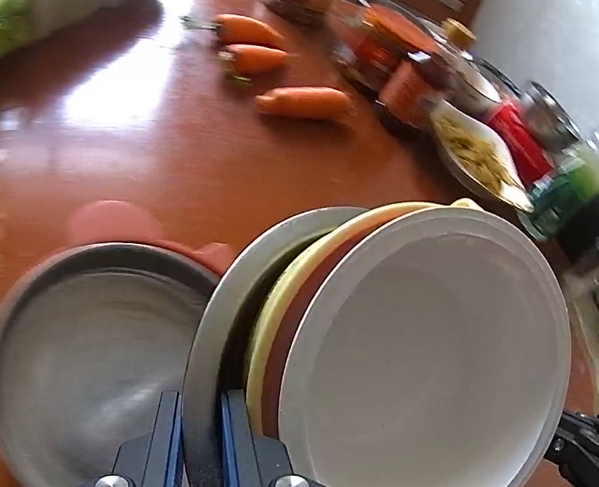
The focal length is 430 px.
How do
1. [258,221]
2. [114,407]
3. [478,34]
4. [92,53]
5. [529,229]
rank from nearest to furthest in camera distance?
[114,407] < [258,221] < [92,53] < [529,229] < [478,34]

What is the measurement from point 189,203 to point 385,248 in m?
0.210

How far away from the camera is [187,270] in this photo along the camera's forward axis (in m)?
0.208

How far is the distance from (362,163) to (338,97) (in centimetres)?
7.0

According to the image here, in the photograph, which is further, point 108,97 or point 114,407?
point 108,97

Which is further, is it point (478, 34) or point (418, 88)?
point (478, 34)

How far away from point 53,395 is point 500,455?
18.4 centimetres

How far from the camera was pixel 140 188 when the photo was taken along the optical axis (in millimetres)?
282

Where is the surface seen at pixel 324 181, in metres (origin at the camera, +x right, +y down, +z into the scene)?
(0.023, -0.055, 0.378)

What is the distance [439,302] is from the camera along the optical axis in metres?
0.137

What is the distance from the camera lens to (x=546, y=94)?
56.2 centimetres

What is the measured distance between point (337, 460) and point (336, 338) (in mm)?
39

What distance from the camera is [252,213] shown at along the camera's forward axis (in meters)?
0.317

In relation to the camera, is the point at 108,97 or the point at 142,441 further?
the point at 108,97

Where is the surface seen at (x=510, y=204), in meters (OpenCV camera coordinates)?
(0.263, -0.053, 0.482)

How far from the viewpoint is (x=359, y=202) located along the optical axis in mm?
384

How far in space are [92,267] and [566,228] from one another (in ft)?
2.172

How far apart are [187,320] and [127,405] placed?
0.179ft

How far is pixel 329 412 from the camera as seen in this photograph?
0.410ft

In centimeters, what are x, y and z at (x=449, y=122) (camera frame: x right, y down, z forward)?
(21.1, -16.7, 55.0)

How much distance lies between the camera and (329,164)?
15.55 inches

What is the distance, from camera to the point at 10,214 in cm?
22.5

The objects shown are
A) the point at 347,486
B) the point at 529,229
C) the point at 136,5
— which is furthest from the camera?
the point at 529,229
